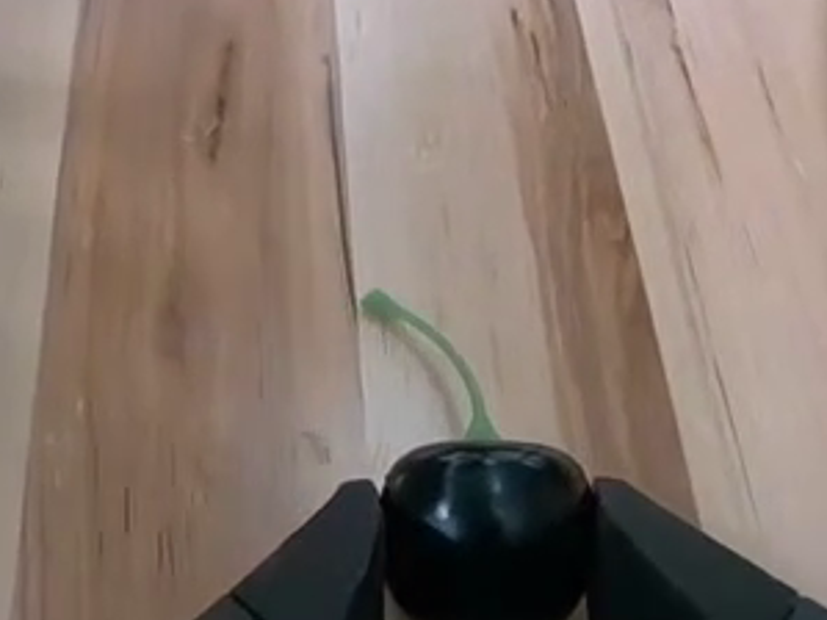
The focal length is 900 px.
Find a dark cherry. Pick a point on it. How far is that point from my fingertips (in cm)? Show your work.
Where the fingertips would meet: pixel (501, 531), depth ≈ 11.0 cm
Dark cherry: pixel (485, 541), depth ≈ 9.8 cm
Ahead = object depth - fingertip depth = 9.8 - 11.0 = -1.2 cm
Right of the fingertips ≈ -0.3 cm
Down from the fingertips ≈ -0.1 cm
Total distance = √(ahead² + right² + down²) = √((-1.2)² + (-0.3)² + (-0.1)²) = 1.2 cm
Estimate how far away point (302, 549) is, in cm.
8.4
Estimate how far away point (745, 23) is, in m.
0.17
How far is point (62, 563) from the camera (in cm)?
11.0
